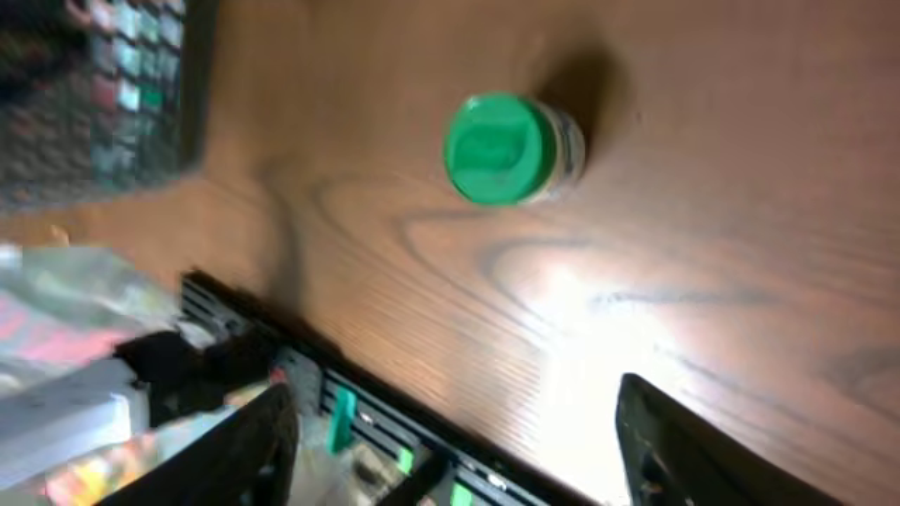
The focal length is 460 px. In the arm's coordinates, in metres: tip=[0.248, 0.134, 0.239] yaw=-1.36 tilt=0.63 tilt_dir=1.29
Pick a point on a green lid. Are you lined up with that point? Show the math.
Green lid: pixel (501, 139)
Spot straight below the gripper: (653, 258)
Error right in the picture ≈ -0.072 m
Error up in the picture ≈ 0.074 m
Picture right, in the arm's axes = (cos(yaw), sin(yaw)) = (cos(-1.36), sin(-1.36)) = (0.209, -0.978)
Picture up, in the arm's axes = (-sin(yaw), cos(yaw)) = (0.978, 0.209)
Move = error right * picture right + error up * picture up = -0.072 * (0.209, -0.978) + 0.074 * (0.978, 0.209) = (0.057, 0.086) m
New position = tip + move = (0.248, 0.134) + (0.057, 0.086) = (0.305, 0.220) m
Length of the move = sqrt(0.057^2 + 0.086^2) = 0.103 m
Lined up (within 0.02 m)? 0.103 >= 0.02, so no
